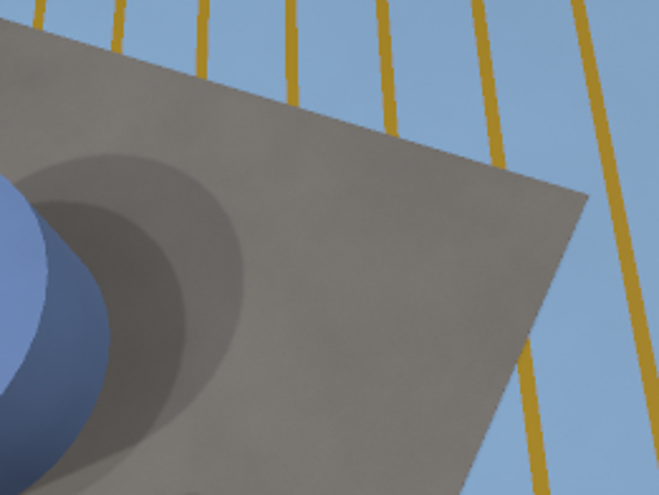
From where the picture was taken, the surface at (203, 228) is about 32.0 cm away.
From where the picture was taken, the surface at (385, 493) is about 26.2 cm away.
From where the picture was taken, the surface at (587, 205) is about 29.9 cm away.
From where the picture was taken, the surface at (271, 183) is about 32.5 cm away.
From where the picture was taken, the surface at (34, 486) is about 28.2 cm away.
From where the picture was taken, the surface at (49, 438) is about 27.5 cm away.
